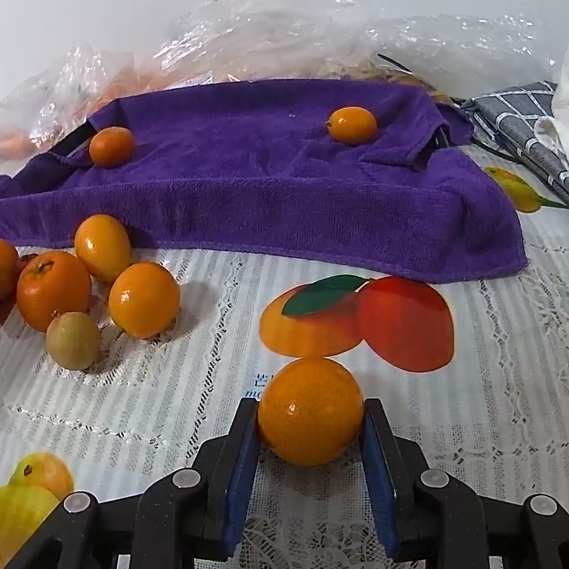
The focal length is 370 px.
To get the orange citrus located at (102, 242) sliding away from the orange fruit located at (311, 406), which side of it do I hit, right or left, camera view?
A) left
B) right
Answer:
B) right
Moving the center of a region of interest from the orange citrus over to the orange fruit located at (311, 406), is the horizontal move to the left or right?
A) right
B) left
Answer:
A) right
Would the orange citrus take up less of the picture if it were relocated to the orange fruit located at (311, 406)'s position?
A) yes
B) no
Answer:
B) no
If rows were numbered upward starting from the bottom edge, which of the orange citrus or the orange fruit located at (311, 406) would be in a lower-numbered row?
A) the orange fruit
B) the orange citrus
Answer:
A) the orange fruit
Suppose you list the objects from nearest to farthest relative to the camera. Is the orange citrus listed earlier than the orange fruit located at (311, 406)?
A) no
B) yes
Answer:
A) no
